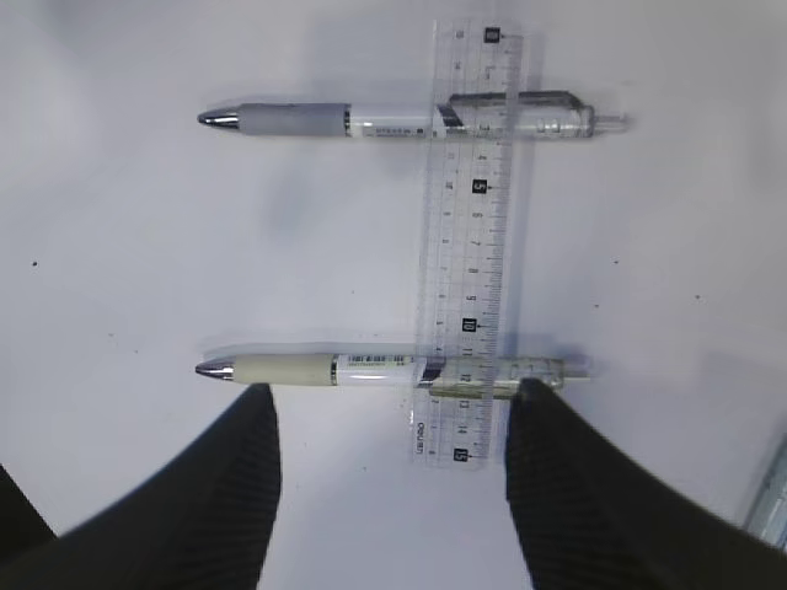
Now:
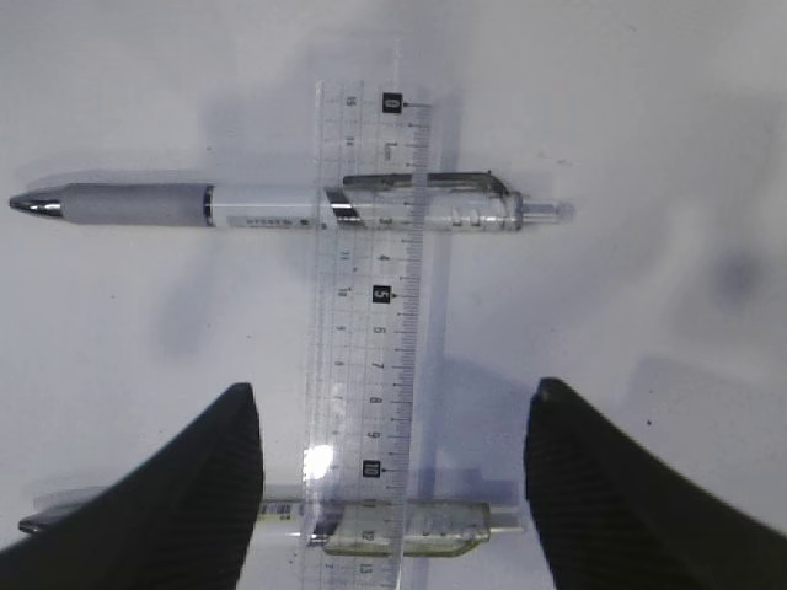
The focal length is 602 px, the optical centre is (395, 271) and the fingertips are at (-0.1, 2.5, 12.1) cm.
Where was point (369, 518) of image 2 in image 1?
[467, 364]
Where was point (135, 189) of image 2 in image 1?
[293, 108]
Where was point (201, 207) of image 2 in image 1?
[342, 120]
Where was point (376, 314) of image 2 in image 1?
[475, 202]
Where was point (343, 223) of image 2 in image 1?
[451, 131]
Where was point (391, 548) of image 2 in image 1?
[484, 388]
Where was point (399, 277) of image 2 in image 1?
[493, 172]
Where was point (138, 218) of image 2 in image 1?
[295, 128]
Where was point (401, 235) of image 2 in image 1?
[496, 139]
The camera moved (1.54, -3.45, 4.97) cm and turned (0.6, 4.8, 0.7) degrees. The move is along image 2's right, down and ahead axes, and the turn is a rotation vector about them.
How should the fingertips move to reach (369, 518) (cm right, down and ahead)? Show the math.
Same point in image 1: (467, 364)
Lens distortion: small
With the camera's turn undone = (467, 364) rotated by (-0.6, -4.8, -0.7) degrees = (417, 369)
Shift in y = 369 - 518 = -149 px
Pixels from centre = 369 - 271 = 98 px
Depth = (focal length * move down - pixels from centre * move ahead) / shift = (602 * (-3.45) - 98 * 4.97) / (-149) = (-2076.9 - 487.06) / (-149) = -2563.96 / (-149) = 17.2 cm
Right of the camera = (x - centre x) * depth / focal length = (369 - 395) * 17.2 / 602 = -0.7 cm
Down from the camera = (y - centre y) * depth / focal length = (518 - 271) * 17.2 / 602 = 7.1 cm
Offset = (right, down, depth) - fingertips = (-0.7, 7.1, 17.2) - (-0.1, 2.5, 12.1) = (-0.6, 4.6, 5.1) cm
Between the fingers? no
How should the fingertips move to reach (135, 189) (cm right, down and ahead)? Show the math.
Same point in image 1: (293, 108)
Lens distortion: small
With the camera's turn undone = (293, 108) rotated by (-0.6, -4.8, -0.7) degrees = (239, 113)
Shift in x = 239 - 135 = 104 px
Pixels from centre = 239 - 395 = -156 px
Depth = (focal length * move right - pixels from centre * move ahead) / shift = (602 * 1.54 - (-156) * 4.97) / 104 = (927.08 - (-775.32)) / 104 = 1702.4 / 104 = 16.4 cm
Right of the camera = (x - centre x) * depth / focal length = (135 - 395) * 16.4 / 602 = -7.1 cm
Down from the camera = (y - centre y) * depth / focal length = (189 - 271) * 16.4 / 602 = -2.2 cm
Offset = (right, down, depth) - fingertips = (-7.1, -2.2, 16.4) - (-0.1, 2.5, 12.1) = (-7.0, -4.7, 4.3) cm
Between the fingers? no
